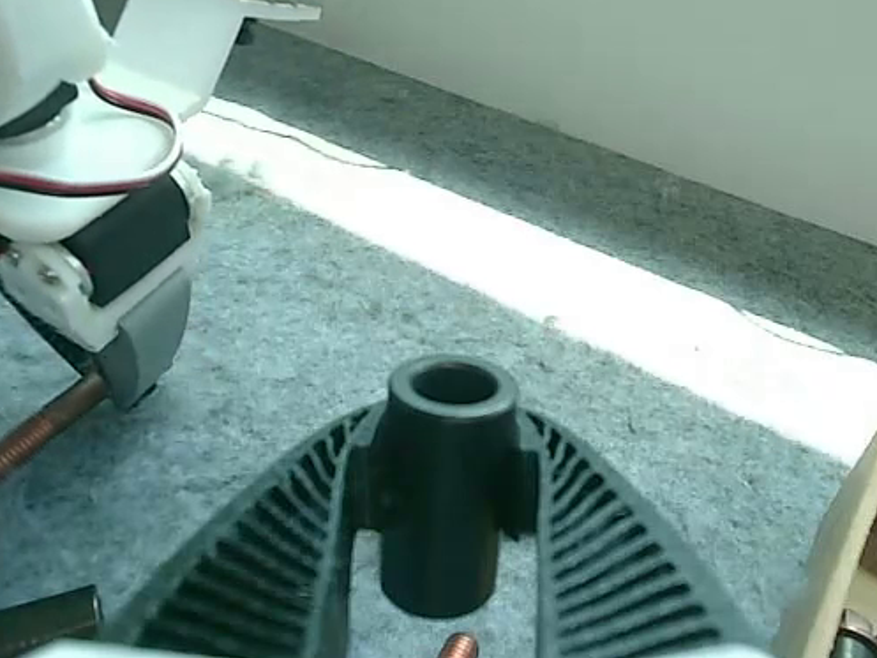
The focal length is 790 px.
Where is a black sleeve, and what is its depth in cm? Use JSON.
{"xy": [438, 505], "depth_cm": 11.7}
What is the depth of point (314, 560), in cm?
9.1
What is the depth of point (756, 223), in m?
0.45
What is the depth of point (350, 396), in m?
0.29
